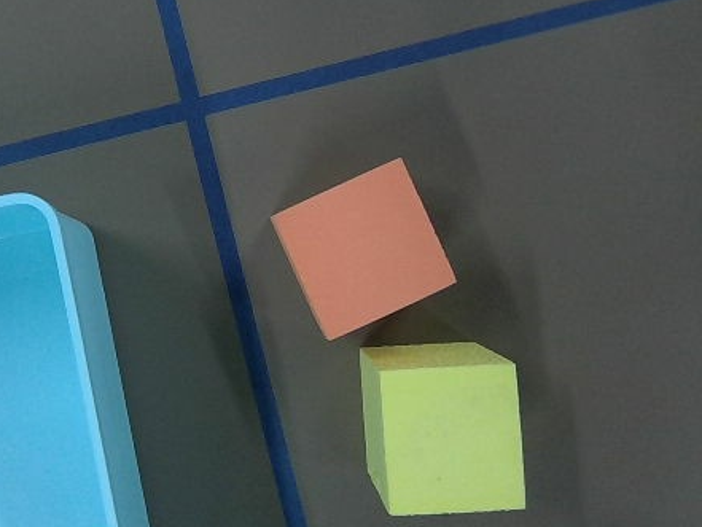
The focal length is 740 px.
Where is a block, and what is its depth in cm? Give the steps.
Pixel: (363, 249)
Opposite edges: (297, 280), (429, 219)
Apparent size = √((429 - 297)² + (280 - 219)²) = 145 px
Physical size ≈ 6.4 cm
Distance from the camera = focal length × physical size / apparent size = 740 × 6.4 / 145 = 32.7 cm
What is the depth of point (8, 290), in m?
0.385
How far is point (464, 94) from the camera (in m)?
0.386
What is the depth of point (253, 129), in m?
0.386
